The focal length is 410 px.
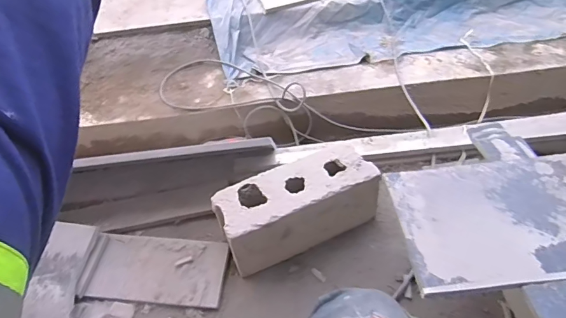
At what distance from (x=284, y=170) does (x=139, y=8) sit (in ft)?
4.477

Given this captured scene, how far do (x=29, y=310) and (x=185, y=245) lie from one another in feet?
1.203

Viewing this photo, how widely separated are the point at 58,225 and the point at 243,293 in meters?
0.502

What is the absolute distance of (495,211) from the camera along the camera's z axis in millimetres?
785

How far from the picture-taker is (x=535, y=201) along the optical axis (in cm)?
79.2

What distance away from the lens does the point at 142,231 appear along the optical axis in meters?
1.124

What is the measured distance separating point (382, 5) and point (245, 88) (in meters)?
0.712

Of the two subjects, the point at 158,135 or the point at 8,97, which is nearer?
the point at 8,97

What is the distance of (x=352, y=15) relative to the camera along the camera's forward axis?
1754mm

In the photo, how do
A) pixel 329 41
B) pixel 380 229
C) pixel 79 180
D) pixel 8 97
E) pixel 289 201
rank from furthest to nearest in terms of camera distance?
1. pixel 329 41
2. pixel 79 180
3. pixel 380 229
4. pixel 289 201
5. pixel 8 97

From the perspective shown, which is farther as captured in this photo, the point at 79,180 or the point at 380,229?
the point at 79,180

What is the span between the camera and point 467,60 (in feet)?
5.098

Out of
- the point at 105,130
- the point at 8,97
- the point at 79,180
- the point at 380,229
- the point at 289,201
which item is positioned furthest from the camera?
the point at 105,130

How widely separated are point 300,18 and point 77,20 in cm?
162.9

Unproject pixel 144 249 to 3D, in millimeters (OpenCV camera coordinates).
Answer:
(-356, 233, 1048)

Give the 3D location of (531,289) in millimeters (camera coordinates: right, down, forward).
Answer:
(407, 214, 667)

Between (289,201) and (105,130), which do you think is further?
(105,130)

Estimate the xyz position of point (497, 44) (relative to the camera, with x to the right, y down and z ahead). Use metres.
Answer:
(0.844, -0.451, 1.602)

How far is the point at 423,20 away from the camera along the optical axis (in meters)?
1.736

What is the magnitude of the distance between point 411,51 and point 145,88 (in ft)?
3.534

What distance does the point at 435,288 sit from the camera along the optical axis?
0.673 metres

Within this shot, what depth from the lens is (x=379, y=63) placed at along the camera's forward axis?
5.228ft

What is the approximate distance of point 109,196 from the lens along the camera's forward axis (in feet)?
3.962
